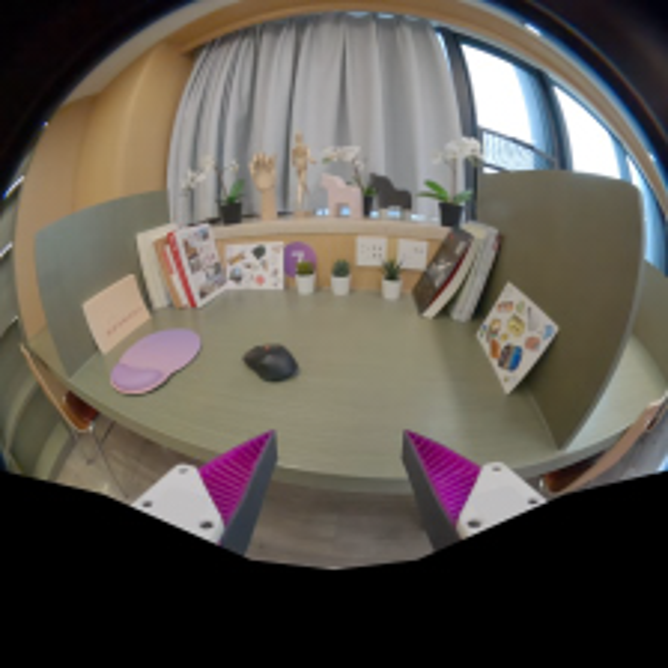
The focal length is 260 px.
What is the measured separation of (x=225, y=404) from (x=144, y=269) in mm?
605

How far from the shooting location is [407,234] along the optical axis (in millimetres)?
698

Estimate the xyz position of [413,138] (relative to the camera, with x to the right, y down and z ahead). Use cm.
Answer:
(32.4, -80.4, 81.5)

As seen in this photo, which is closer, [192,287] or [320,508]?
[192,287]

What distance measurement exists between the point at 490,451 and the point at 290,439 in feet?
0.913

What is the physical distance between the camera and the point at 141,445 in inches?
44.57

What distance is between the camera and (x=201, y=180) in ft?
2.348

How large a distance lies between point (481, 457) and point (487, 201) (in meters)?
0.616

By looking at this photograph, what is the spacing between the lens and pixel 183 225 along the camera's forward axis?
3.458 feet

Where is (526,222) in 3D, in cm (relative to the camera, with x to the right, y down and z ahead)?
(38.6, -22.3, 37.9)

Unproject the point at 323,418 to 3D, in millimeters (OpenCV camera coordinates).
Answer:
(-16, 123, 361)

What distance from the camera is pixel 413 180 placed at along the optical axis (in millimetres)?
912

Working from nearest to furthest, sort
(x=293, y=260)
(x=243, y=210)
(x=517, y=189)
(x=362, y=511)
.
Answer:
(x=517, y=189)
(x=293, y=260)
(x=362, y=511)
(x=243, y=210)

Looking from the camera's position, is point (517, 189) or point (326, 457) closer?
point (326, 457)

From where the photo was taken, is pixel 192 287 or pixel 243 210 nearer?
pixel 192 287

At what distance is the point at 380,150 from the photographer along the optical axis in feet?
2.786

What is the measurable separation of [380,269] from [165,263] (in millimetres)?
662

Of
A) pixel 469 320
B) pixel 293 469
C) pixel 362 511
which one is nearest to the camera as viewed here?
pixel 293 469

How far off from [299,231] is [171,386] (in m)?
0.561

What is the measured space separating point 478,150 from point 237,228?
0.780 m

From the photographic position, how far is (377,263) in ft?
2.461

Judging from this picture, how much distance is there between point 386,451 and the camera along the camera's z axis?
0.308m

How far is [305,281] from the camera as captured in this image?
754mm
